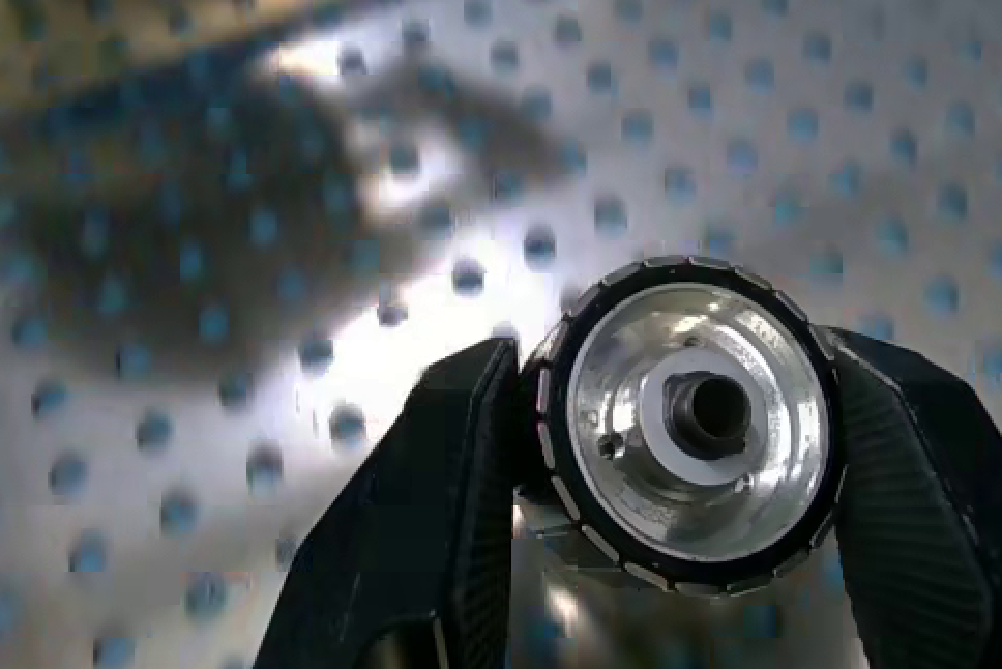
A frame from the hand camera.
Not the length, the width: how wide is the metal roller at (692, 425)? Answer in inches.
1.4
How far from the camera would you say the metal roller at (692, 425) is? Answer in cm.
8.8
